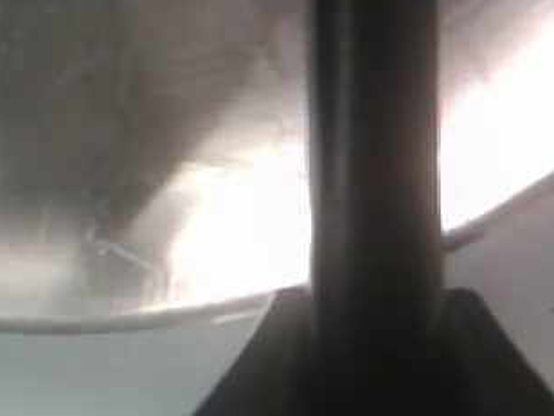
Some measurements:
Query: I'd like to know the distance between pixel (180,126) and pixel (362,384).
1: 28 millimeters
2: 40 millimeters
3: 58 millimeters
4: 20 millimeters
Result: 3
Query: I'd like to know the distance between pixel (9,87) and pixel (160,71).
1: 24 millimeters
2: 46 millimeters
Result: 1
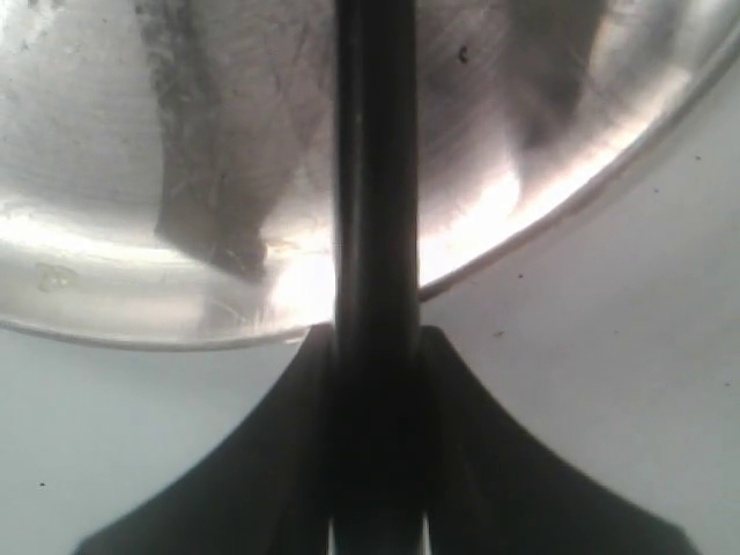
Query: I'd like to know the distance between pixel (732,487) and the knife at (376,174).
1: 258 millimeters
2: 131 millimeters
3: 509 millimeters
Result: 2
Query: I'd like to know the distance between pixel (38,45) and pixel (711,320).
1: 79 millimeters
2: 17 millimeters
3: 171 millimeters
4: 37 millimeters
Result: 3
